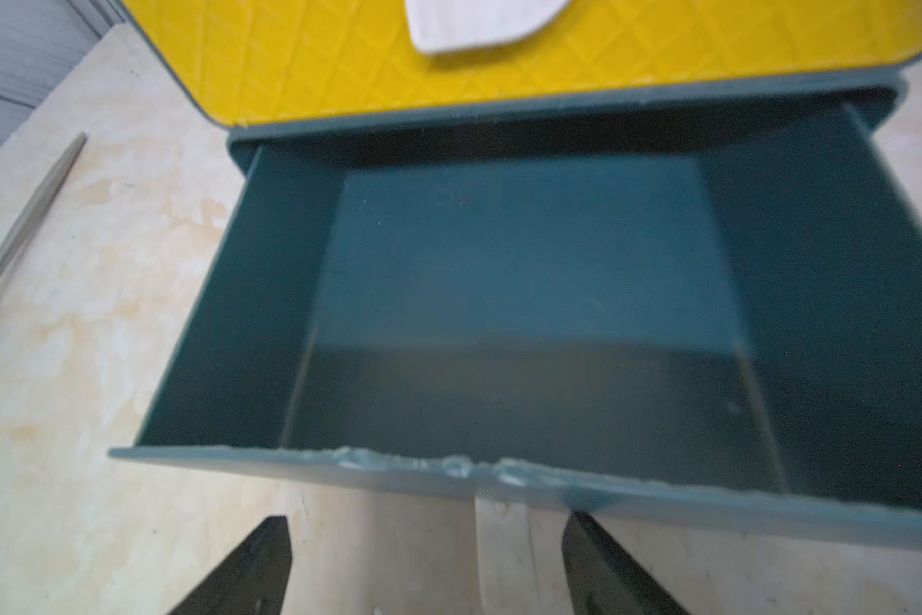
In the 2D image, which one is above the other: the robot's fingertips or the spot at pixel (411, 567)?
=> The robot's fingertips
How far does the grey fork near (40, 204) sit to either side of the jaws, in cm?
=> 28.8cm left
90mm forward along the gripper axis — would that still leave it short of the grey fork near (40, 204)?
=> Yes
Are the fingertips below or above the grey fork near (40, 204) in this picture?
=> Below
